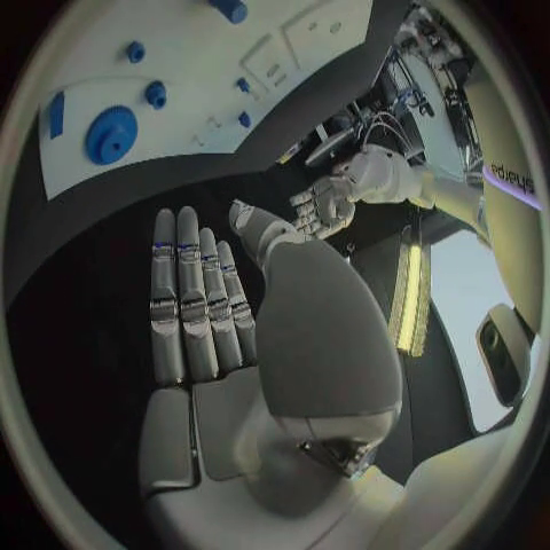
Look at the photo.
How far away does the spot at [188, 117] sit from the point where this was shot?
0.156 metres
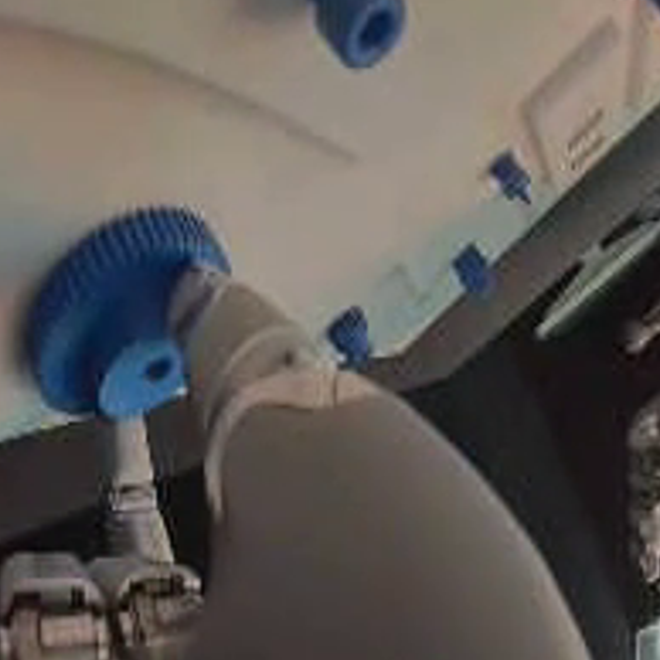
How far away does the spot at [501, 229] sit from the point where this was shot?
0.311 metres
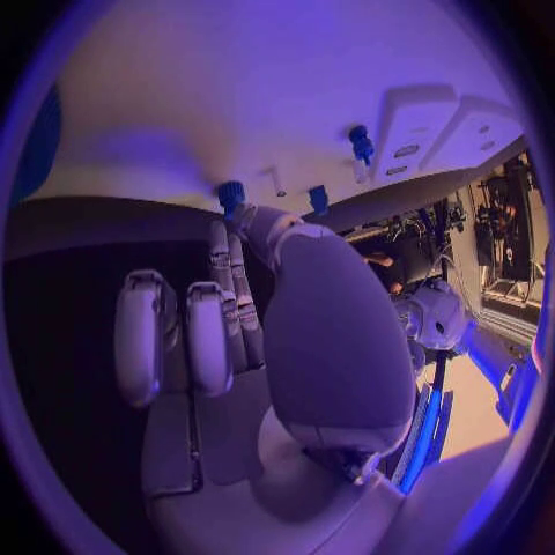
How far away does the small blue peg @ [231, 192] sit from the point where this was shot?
0.113 metres
